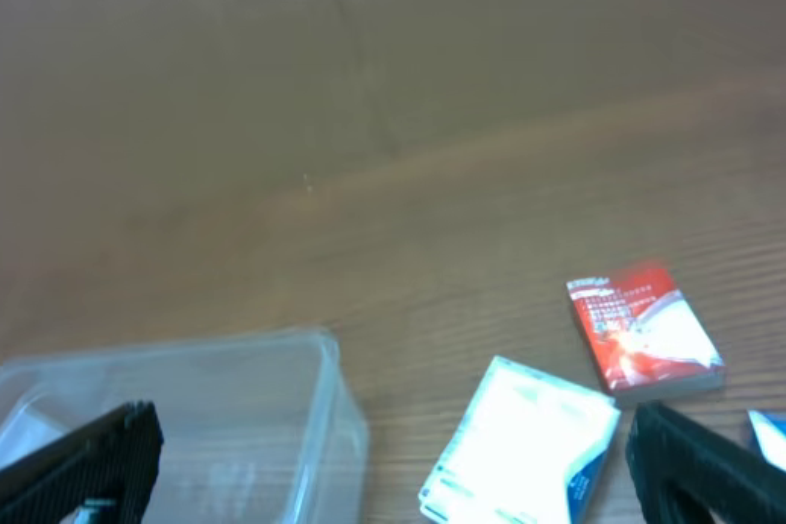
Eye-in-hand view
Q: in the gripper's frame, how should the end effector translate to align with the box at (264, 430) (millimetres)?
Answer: 102 mm to the left; 232 mm down
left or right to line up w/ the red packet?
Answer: right
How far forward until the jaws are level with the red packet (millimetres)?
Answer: approx. 186 mm
